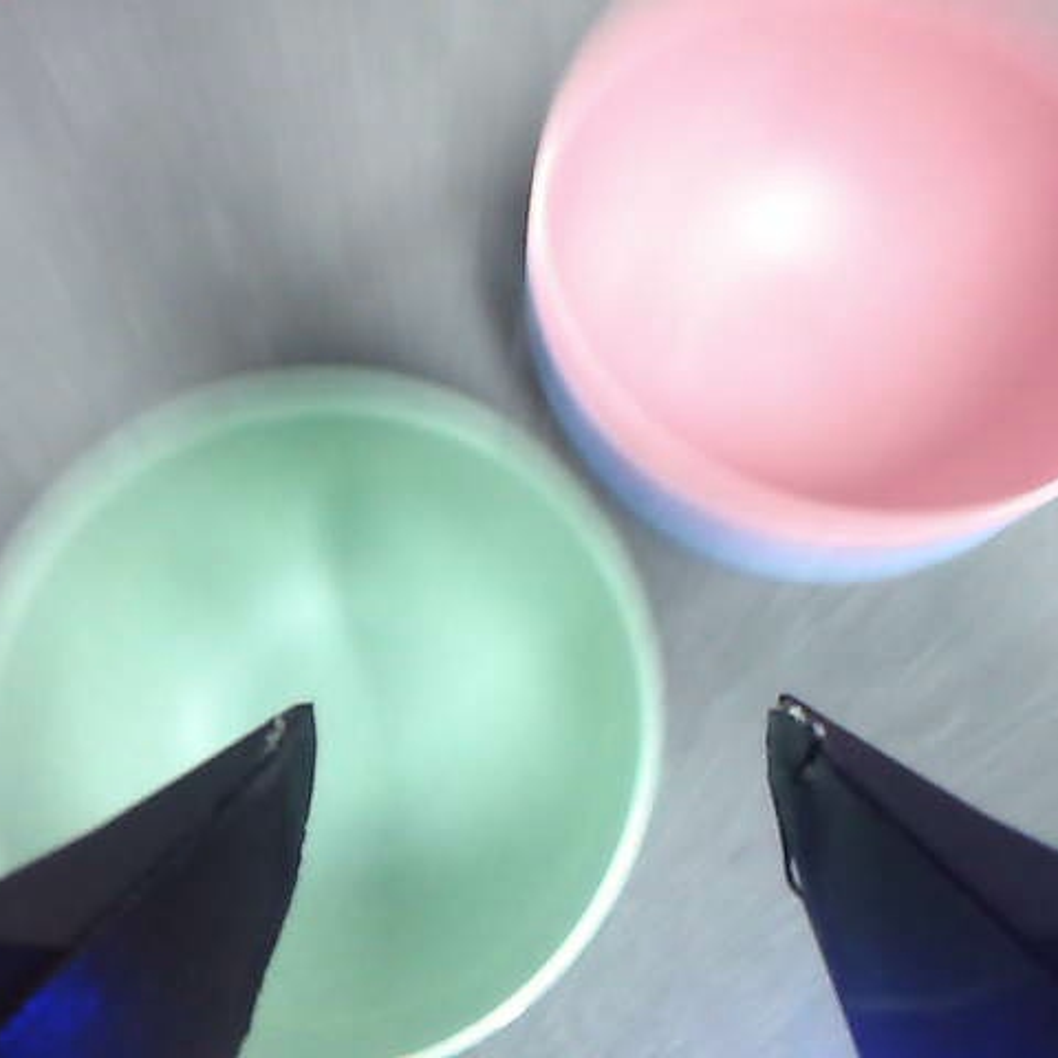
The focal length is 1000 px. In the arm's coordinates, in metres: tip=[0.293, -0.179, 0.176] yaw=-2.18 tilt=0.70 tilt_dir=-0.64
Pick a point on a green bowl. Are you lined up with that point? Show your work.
Green bowl: pixel (386, 640)
Spot straight below the gripper: (532, 802)
Offset right in the image ≈ -0.041 m
Offset up in the image ≈ 0.047 m
Image right, in the arm's axes = (cos(yaw), sin(yaw)) = (cos(-2.18), sin(-2.18)) = (-0.572, -0.820)
Image up, in the arm's axes = (-sin(yaw), cos(yaw)) = (0.820, -0.572)
Move = offset right × image right + offset up × image up = -0.041 × (-0.572, -0.820) + 0.047 × (0.820, -0.572) = (0.062, 0.007) m
Goal = tip + move = (0.293, -0.179) + (0.062, 0.007) = (0.355, -0.172) m
Length of the move = √(0.062² + 0.007²) = 0.062 m
Lined up (within 0.02 m)? 0.062 ≥ 0.02, so no
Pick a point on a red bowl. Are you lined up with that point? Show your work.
Red bowl: pixel (849, 256)
Spot straight below the gripper: (532, 802)
Offset right in the image ≈ 0.096 m
Offset up in the image ≈ 0.161 m
Image right, in the arm's axes = (cos(yaw), sin(yaw)) = (cos(-2.18), sin(-2.18)) = (-0.572, -0.820)
Image up, in the arm's axes = (-sin(yaw), cos(yaw)) = (0.820, -0.572)
Move = offset right × image right + offset up × image up = 0.096 × (-0.572, -0.820) + 0.161 × (0.820, -0.572) = (0.077, -0.171) m
Goal = tip + move = (0.293, -0.179) + (0.077, -0.171) = (0.370, -0.350) m
Length of the move = √(0.077² + (-0.171)²) = 0.188 m
Lined up (within 0.02 m)? 0.188 ≥ 0.02, so no
